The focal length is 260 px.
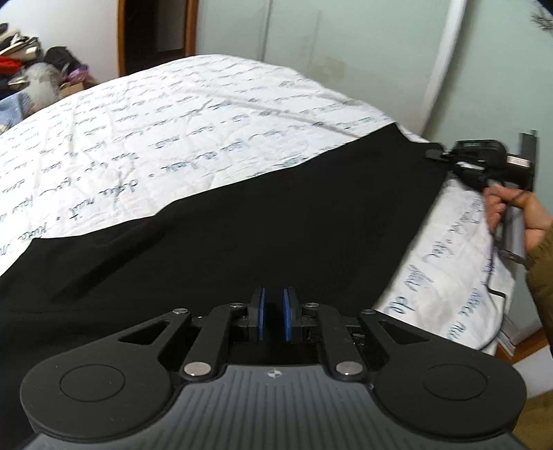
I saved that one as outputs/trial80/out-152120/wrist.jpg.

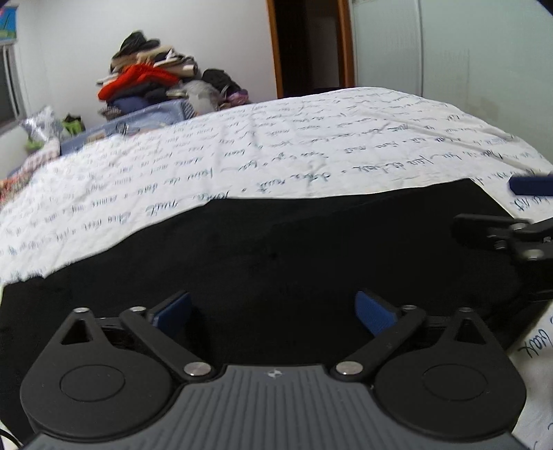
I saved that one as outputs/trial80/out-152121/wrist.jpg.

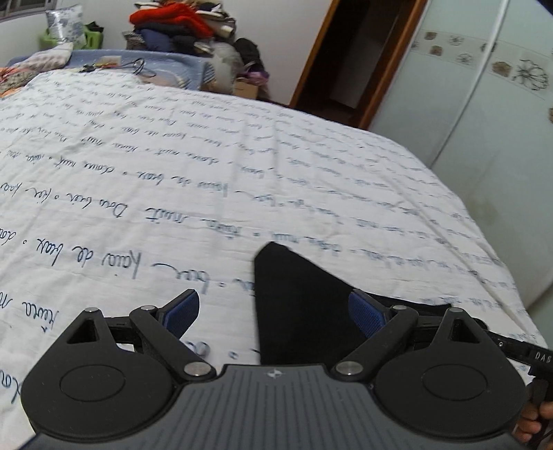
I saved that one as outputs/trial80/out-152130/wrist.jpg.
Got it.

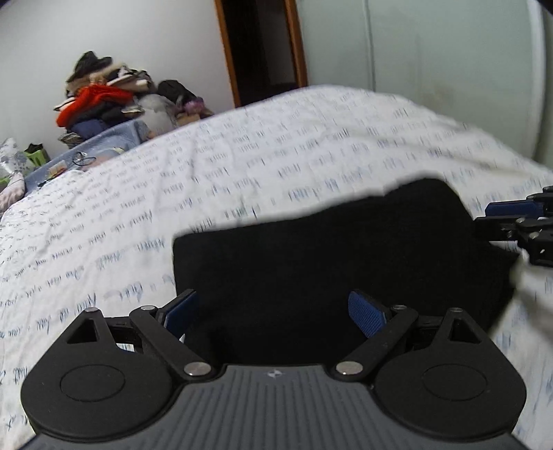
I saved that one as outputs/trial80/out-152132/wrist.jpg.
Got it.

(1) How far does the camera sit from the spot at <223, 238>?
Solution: The distance between the lens and the spot at <223, 238> is 24.3 centimetres.
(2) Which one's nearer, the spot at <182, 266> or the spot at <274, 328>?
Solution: Between the spot at <274, 328> and the spot at <182, 266>, the nearer to the camera turns out to be the spot at <274, 328>.
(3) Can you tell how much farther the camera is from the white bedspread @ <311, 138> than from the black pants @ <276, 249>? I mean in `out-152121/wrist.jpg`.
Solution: Depth-wise, the white bedspread @ <311, 138> exceeds the black pants @ <276, 249> by 21.5 centimetres.
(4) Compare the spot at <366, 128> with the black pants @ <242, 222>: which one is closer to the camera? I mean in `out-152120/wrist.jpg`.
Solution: The nearer to the camera, of the spot at <366, 128> and the black pants @ <242, 222>, is the black pants @ <242, 222>.
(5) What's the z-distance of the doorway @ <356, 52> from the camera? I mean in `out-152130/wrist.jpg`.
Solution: The photo places the doorway @ <356, 52> at a depth of 336.7 centimetres.
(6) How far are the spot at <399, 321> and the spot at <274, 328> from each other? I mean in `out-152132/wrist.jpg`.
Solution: The spot at <274, 328> lies at a distance from the spot at <399, 321> of about 10.2 centimetres.
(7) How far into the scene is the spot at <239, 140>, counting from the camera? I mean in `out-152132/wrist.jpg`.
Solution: Measured from the camera, the spot at <239, 140> is 50.4 centimetres away.
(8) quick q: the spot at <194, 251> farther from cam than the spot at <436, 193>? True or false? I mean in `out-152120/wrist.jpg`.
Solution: False.
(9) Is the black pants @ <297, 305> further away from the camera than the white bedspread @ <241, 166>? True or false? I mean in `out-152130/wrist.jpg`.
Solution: False.
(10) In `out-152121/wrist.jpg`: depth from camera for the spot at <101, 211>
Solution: The spot at <101, 211> appears at a camera distance of 29.9 centimetres.
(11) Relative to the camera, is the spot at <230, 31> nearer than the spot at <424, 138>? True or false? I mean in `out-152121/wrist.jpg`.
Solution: False.
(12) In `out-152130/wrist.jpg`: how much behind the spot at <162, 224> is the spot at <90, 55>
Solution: The offset in depth of the spot at <90, 55> relative to the spot at <162, 224> is 59.6 centimetres.
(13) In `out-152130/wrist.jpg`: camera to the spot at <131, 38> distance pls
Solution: The camera depth at the spot at <131, 38> is 136.4 centimetres.
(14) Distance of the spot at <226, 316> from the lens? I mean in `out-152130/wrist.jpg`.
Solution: Along the camera's viewing axis, the spot at <226, 316> is 19.6 centimetres out.
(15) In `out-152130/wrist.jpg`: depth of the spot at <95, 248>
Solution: The distance between the lens and the spot at <95, 248> is 19.3 centimetres.
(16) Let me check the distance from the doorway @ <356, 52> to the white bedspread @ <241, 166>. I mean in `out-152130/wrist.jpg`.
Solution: The vector from the doorway @ <356, 52> to the white bedspread @ <241, 166> has a length of 434.2 centimetres.
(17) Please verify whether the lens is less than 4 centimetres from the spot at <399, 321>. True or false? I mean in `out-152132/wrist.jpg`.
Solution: False.
